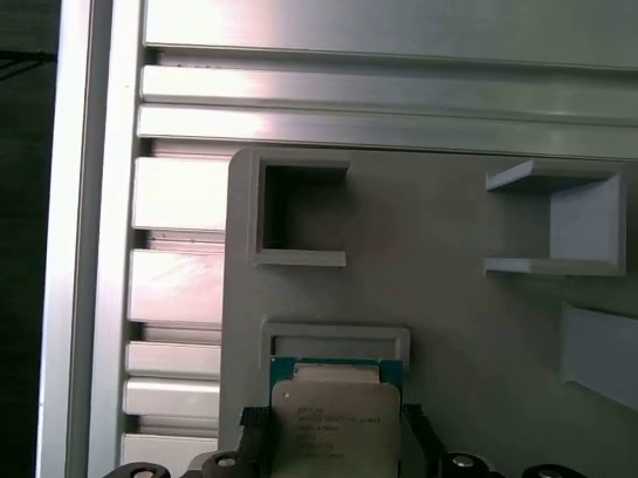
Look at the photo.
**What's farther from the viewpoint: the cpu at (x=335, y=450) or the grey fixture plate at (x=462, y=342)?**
the grey fixture plate

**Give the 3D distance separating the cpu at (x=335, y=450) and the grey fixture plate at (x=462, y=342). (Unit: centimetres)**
7.4 cm

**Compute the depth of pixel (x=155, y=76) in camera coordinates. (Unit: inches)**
7.9 in

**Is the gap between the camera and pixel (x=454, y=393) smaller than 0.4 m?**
yes

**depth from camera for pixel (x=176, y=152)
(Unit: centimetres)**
20.3 cm

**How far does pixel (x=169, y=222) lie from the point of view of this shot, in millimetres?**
200 mm

